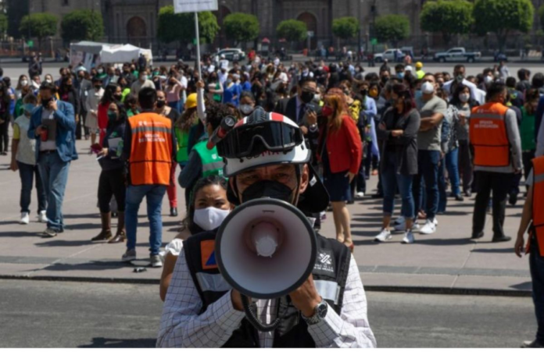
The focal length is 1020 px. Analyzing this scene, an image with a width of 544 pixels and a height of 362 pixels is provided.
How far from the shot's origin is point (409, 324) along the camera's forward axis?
7969mm

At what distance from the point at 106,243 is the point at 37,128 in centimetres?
163

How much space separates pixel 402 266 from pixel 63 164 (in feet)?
14.1

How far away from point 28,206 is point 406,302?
5.96 m

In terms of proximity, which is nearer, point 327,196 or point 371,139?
point 327,196

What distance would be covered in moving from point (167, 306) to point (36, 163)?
9.99 meters

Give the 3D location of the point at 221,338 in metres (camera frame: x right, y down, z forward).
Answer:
(-0.14, 0.42, 2.73)

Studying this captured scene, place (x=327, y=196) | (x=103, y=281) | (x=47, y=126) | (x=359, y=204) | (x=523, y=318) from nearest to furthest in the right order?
(x=327, y=196), (x=523, y=318), (x=103, y=281), (x=47, y=126), (x=359, y=204)

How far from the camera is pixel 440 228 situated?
1224cm

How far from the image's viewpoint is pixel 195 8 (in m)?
13.1

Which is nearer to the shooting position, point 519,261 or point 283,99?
point 519,261

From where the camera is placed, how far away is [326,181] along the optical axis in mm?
10523

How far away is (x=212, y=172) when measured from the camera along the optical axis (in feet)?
25.5

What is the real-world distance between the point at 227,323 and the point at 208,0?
426 inches

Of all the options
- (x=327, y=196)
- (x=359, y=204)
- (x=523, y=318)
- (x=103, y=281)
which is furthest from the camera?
(x=359, y=204)

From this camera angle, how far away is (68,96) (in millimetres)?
21156

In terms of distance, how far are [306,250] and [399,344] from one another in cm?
511

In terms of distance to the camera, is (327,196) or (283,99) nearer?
(327,196)

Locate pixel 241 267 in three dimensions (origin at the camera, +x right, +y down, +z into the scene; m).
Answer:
(-0.07, 0.21, 2.45)

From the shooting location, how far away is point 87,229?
1245 cm

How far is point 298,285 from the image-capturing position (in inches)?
95.7

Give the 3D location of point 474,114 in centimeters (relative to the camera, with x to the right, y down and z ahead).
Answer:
(220, -73, 1108)

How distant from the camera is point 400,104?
11141mm
